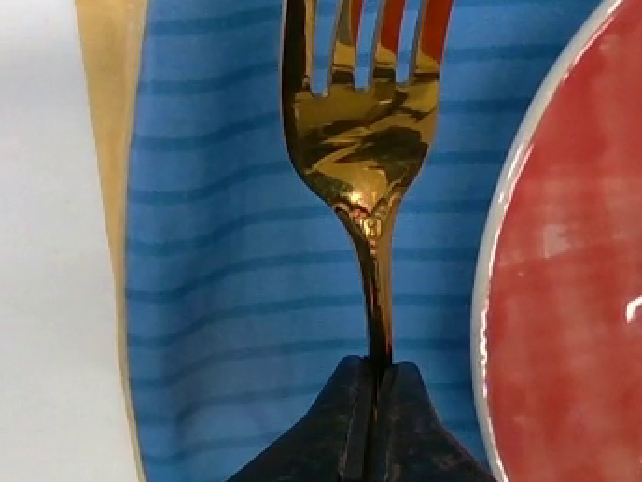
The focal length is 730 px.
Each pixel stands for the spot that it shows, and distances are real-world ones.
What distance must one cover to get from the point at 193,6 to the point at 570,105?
80 mm

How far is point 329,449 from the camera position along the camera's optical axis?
3.72 inches

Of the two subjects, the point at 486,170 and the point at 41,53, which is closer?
the point at 486,170

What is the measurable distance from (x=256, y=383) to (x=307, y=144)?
7.7 cm

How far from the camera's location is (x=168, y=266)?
0.172 m

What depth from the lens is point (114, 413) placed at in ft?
0.680

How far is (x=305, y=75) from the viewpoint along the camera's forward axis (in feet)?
0.426

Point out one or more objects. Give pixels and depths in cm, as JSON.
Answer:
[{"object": "gold fork", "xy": [370, 131], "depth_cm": 13.0}]

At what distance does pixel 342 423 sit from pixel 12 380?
142 mm

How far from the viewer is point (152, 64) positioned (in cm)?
16.1

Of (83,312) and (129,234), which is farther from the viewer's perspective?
(83,312)

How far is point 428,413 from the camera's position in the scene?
10.8 centimetres

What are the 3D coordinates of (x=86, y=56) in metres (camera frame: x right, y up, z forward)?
(-0.056, 0.044, 0.188)

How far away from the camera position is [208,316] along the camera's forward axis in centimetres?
18.1

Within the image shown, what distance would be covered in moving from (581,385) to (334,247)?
6.6 cm

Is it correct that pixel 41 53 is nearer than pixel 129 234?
No

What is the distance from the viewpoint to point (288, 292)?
180 mm

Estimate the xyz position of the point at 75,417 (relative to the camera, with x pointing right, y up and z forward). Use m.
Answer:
(-0.068, -0.050, 0.211)
